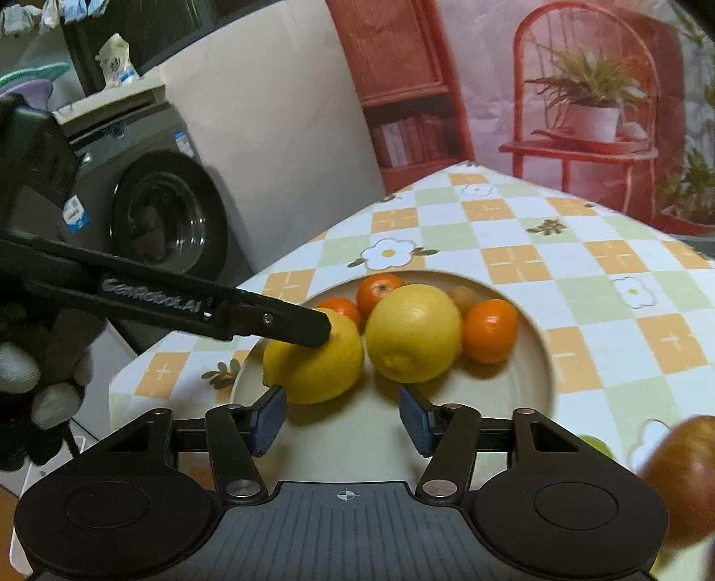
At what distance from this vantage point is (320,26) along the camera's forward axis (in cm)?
69.4

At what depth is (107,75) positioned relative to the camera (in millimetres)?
856

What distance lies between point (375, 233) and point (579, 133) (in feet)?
1.97

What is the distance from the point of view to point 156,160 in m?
0.80

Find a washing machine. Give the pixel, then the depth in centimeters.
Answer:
(169, 214), 99.5 centimeters

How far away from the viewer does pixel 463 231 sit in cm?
32.6

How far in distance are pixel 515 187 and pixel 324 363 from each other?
364 millimetres

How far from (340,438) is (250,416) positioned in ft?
0.34

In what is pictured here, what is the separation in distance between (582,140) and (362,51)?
0.52 metres

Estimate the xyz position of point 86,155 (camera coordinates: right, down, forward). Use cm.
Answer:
(-65.5, -40.4, 59.7)

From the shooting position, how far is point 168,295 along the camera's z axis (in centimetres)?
10.2

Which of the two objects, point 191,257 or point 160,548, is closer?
point 160,548

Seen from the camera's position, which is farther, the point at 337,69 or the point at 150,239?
the point at 150,239

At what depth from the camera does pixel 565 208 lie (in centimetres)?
31.1

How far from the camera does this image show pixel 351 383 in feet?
0.64

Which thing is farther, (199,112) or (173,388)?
(199,112)

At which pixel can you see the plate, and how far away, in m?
(527, 358), 0.177 m

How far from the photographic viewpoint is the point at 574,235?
271mm

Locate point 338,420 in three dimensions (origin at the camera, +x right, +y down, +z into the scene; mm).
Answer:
(-2, 67, 198)
